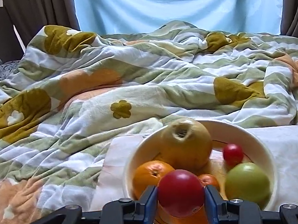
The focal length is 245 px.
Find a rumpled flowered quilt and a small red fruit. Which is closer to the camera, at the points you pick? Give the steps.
Rumpled flowered quilt: pixel (149, 77), depth ≈ 87.5 cm
Small red fruit: pixel (233, 154), depth ≈ 32.8 cm
Comparison: 32.8 < 87.5
Answer: small red fruit
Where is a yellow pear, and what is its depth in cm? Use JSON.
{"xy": [186, 144], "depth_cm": 30.5}
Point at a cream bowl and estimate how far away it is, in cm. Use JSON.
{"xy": [267, 156], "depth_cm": 31.4}
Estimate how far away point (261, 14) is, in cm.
136.6
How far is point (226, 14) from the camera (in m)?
1.37
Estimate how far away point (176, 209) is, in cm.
14.2
